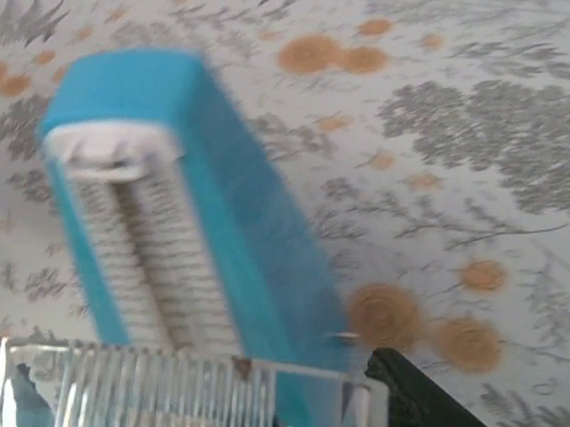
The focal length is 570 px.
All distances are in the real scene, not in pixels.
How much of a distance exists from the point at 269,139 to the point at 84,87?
261mm

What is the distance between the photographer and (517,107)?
1.241ft

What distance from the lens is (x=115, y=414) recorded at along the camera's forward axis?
2.75 inches

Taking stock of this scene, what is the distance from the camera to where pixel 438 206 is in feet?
1.116

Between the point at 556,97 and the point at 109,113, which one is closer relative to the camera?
the point at 109,113

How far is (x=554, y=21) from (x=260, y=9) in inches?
8.57

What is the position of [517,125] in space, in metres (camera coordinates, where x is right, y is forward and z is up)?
(0.138, 0.369, 0.054)

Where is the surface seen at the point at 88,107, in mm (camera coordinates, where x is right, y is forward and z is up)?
(-45, 125, 24)

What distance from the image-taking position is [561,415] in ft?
0.884

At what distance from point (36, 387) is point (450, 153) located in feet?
1.067

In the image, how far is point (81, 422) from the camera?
6.9cm

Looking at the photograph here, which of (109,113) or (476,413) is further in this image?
(476,413)

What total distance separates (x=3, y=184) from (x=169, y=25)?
7.88 inches

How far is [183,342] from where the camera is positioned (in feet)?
0.566

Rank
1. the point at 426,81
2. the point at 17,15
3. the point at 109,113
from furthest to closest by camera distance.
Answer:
the point at 17,15 > the point at 426,81 > the point at 109,113

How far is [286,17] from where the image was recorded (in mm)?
468

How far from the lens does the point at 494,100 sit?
0.385 meters

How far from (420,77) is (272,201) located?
26.5 cm

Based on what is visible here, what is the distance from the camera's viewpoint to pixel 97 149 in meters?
0.123

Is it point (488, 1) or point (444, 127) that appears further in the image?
point (488, 1)

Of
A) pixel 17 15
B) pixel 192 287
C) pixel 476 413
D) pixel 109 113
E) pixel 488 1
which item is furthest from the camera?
pixel 17 15

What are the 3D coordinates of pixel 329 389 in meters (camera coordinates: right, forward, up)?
(0.005, 0.076, -0.022)

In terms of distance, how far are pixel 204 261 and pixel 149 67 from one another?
51mm
